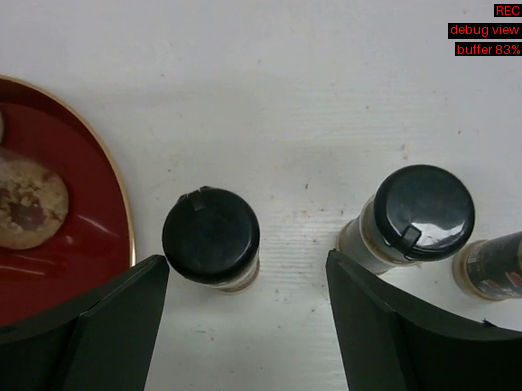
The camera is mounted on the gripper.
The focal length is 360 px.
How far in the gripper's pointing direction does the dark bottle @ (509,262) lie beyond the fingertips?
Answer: 1.7 cm
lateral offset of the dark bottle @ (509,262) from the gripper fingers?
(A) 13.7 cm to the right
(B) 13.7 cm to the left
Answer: A
